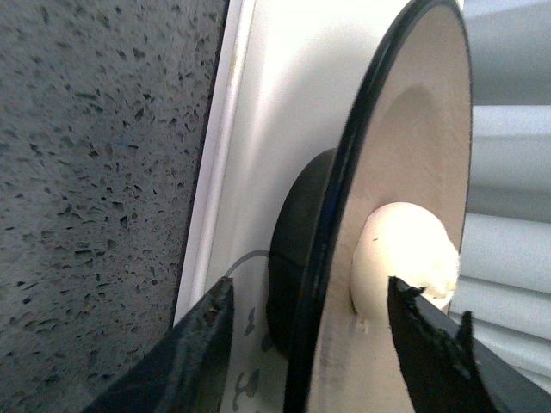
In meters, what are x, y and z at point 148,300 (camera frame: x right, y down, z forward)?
(-0.036, 0.026, 0.097)

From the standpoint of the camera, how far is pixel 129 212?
8.9 centimetres

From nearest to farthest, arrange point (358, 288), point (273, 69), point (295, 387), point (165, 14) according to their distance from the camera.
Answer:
point (295, 387), point (165, 14), point (273, 69), point (358, 288)

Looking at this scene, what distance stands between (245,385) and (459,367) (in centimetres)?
9.0

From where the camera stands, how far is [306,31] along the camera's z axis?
0.14 meters

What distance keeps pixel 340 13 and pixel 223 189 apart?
0.11 meters

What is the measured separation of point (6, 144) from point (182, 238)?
0.163 ft

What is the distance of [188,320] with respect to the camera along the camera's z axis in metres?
0.08

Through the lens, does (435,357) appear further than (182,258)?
No

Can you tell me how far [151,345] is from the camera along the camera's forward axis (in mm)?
100

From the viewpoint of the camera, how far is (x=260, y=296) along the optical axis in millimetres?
134

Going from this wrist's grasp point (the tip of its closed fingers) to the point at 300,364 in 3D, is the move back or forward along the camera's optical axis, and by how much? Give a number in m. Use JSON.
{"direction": "back", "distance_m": 0.034}

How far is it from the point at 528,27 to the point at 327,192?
1.231ft

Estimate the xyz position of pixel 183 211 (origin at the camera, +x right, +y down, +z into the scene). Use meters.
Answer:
(-0.028, 0.000, 0.103)

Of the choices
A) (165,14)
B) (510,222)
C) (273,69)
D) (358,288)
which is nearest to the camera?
(165,14)

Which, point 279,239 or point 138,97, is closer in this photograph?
point 138,97

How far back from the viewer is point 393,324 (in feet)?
0.33

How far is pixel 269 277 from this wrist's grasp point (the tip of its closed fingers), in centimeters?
3.6

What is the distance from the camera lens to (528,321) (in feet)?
0.96

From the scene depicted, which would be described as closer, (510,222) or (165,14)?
(165,14)

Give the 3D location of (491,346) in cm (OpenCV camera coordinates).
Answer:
(19.4, 12.3, 30.7)

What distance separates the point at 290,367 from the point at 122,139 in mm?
66

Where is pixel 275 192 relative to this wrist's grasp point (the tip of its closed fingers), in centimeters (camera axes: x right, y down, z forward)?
(-0.8, -3.0, 3.2)

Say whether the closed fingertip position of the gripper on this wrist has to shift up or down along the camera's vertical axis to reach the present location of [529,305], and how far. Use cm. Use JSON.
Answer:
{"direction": "down", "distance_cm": 6.0}

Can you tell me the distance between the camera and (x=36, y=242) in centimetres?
7.3

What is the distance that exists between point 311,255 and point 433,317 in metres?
0.04

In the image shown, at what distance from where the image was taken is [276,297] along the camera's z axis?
0.435 ft
